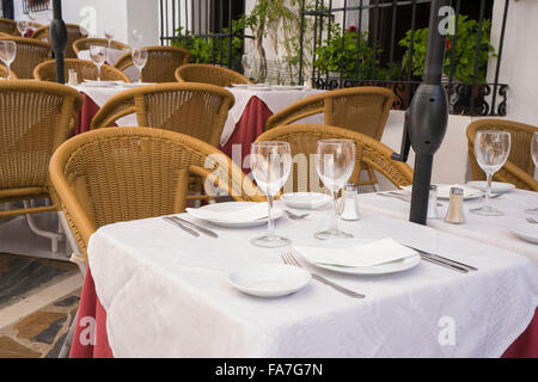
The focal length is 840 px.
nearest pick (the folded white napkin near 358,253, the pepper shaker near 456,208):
The folded white napkin.
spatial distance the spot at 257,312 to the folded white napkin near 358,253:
0.3 m.
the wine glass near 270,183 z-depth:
1.7 m.
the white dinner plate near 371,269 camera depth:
1.5 m.
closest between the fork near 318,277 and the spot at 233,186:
The fork near 318,277.
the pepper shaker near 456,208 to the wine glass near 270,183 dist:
0.5 m.
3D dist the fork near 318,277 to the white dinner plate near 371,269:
0.1 m.
